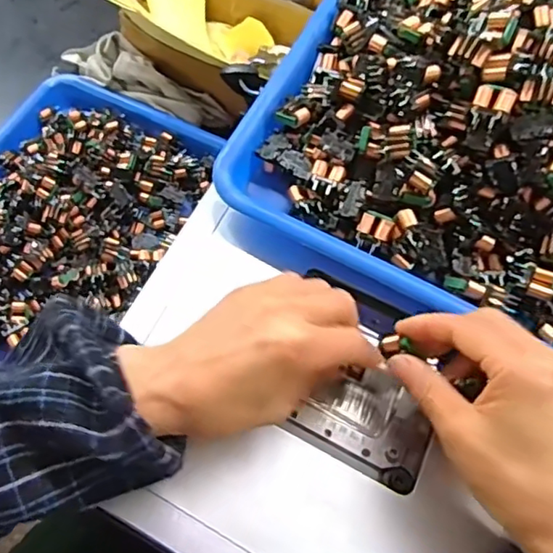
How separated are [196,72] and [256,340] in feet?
1.189

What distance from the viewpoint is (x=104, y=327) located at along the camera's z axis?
30.3cm

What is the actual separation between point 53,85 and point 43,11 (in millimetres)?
151

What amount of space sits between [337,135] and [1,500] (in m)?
0.272

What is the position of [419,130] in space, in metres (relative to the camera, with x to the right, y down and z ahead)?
(0.079, -0.085, 0.350)

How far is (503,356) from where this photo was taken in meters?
0.270

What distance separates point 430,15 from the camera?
36.1 cm

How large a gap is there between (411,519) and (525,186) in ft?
0.610

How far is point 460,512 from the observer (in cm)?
31.0

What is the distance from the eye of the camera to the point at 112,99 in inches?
21.93

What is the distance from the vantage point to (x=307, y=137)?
0.373m

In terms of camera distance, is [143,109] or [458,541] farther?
[143,109]

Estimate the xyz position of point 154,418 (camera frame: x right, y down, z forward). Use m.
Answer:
(-0.056, 0.065, 0.257)

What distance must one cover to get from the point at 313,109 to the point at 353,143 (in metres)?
0.033

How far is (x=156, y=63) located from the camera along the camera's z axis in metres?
0.535

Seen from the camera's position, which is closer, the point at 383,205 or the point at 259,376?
the point at 259,376

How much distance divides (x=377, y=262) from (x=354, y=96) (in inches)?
4.00

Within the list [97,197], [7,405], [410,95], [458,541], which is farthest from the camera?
[97,197]

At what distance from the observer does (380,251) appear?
0.349 metres

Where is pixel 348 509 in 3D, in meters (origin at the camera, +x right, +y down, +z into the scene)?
(0.033, 0.116, 0.301)

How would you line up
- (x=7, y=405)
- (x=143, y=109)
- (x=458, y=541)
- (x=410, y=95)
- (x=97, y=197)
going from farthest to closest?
(x=143, y=109)
(x=97, y=197)
(x=410, y=95)
(x=458, y=541)
(x=7, y=405)

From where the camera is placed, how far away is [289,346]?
0.257 m

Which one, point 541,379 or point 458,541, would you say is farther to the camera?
point 458,541
